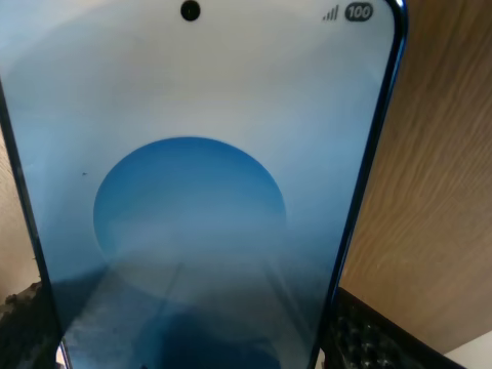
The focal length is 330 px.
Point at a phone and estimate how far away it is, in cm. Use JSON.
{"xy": [191, 109], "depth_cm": 6.8}
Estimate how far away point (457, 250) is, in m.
0.299
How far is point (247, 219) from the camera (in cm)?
7.9
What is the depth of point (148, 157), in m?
0.073
